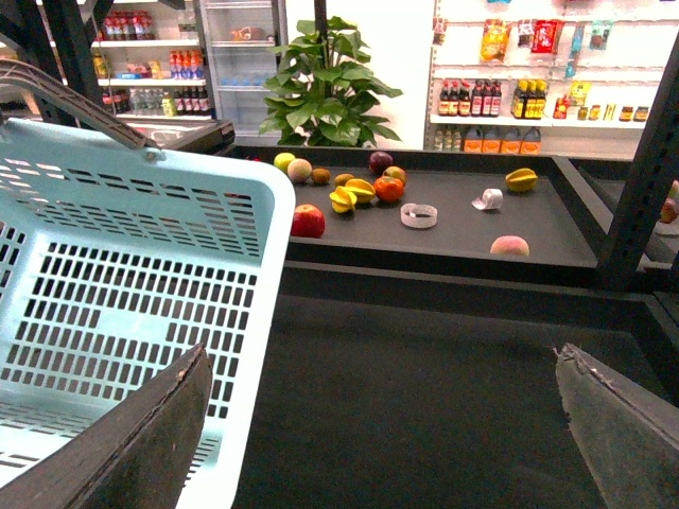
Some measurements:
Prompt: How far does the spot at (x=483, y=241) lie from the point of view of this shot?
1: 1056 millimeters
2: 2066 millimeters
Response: 1

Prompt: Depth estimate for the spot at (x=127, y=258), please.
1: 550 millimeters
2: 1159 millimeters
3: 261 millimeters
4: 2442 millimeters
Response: 1

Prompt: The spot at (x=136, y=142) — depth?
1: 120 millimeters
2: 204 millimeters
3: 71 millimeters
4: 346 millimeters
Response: 4

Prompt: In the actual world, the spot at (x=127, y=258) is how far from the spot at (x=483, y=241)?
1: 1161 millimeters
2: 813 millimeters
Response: 2

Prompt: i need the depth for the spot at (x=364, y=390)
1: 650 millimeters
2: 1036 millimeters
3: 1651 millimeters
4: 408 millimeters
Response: 1

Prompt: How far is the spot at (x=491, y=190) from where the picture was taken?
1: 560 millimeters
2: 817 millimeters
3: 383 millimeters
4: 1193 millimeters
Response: 4

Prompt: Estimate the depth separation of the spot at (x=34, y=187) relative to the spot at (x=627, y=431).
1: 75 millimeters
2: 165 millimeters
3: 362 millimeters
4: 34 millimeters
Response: 3

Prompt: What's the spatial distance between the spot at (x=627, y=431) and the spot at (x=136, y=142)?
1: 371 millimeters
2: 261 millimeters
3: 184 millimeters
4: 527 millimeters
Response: 1

